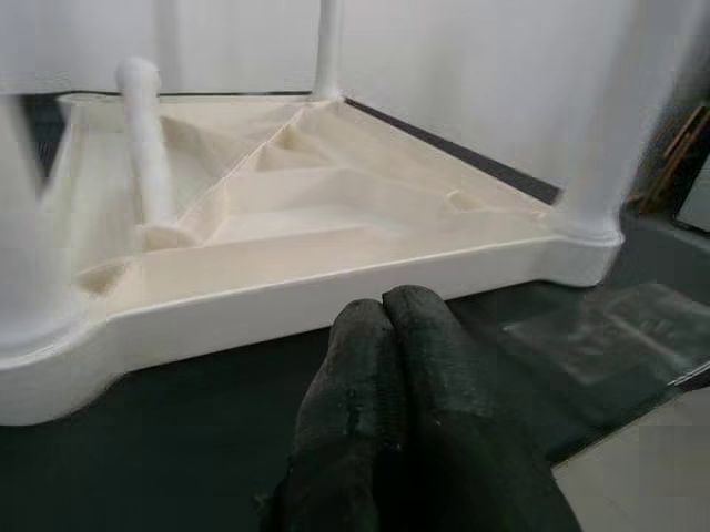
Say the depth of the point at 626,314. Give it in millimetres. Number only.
297
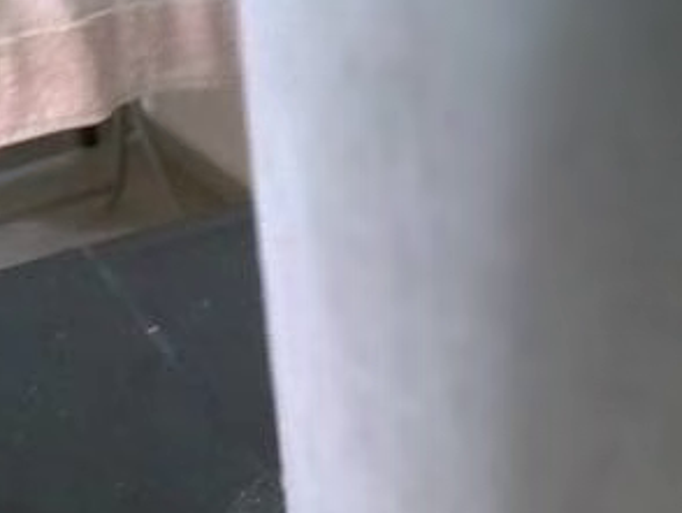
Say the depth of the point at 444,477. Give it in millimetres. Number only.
52
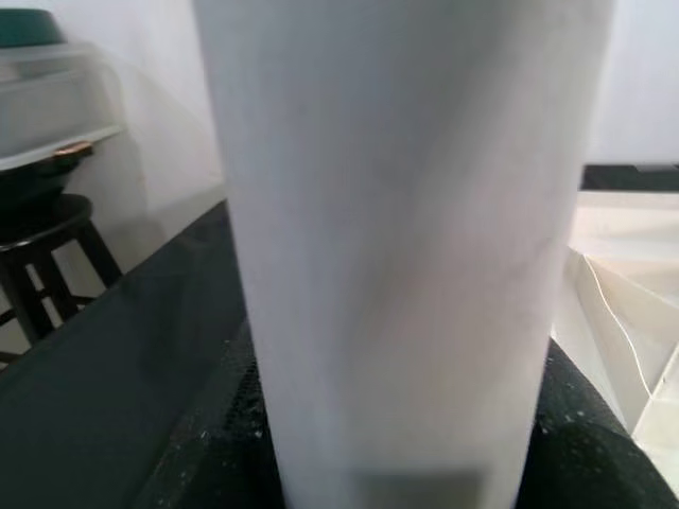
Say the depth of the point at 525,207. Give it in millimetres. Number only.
49
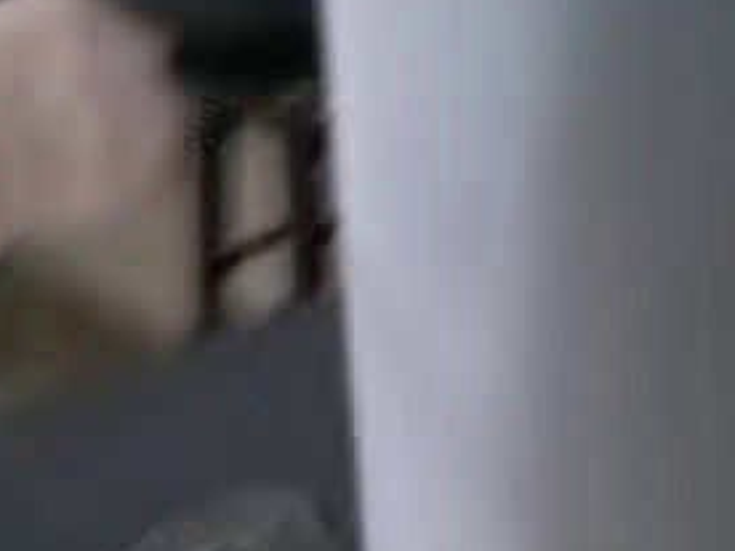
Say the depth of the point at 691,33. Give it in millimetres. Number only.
45
